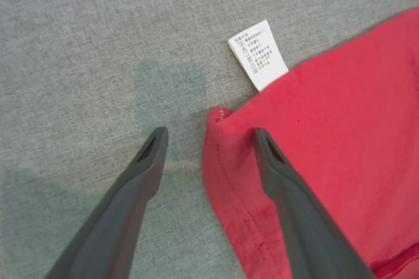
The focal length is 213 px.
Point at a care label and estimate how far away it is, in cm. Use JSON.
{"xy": [258, 55], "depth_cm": 11.9}
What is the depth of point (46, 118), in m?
0.101
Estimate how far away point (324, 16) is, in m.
0.129
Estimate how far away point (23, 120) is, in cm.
9.9
